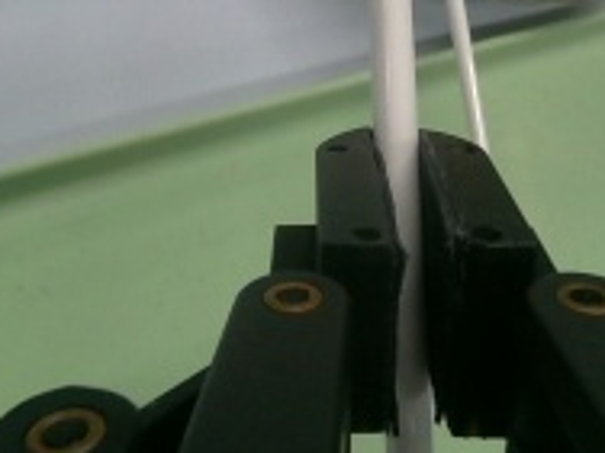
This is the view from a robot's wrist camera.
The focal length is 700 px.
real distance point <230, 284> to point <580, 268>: 11.8 cm
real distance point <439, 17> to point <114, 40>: 10.8 cm
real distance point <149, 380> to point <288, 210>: 5.6 cm
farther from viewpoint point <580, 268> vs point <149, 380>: Point <580, 268>
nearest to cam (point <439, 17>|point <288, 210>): Point <288, 210>
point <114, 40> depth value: 18.3 cm
